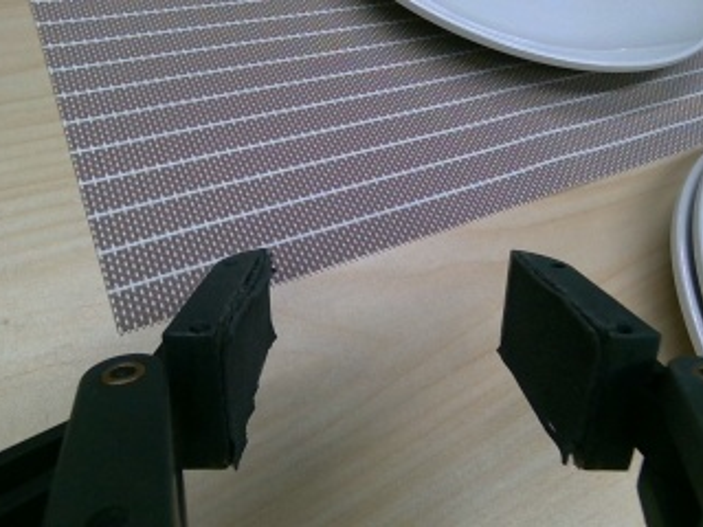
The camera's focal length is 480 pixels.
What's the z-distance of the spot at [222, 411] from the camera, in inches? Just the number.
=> 2.8
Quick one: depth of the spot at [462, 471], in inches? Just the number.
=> 4.8
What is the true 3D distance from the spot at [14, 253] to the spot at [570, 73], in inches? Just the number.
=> 8.7
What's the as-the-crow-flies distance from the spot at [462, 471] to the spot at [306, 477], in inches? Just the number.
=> 1.6
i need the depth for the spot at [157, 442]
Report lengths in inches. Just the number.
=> 2.2
